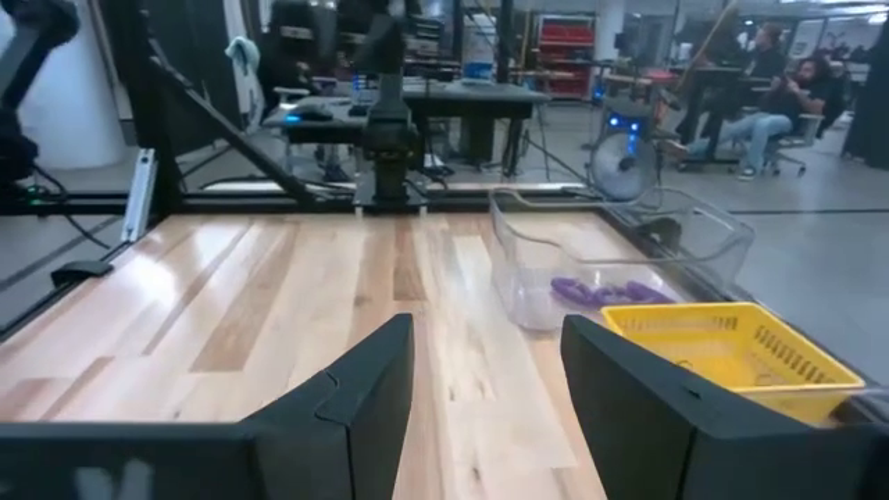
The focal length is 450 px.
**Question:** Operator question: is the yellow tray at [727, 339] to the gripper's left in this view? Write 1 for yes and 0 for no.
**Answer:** 0

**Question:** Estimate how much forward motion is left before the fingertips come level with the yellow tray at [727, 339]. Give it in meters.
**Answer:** Roughly 0.266 m ahead of the tips.

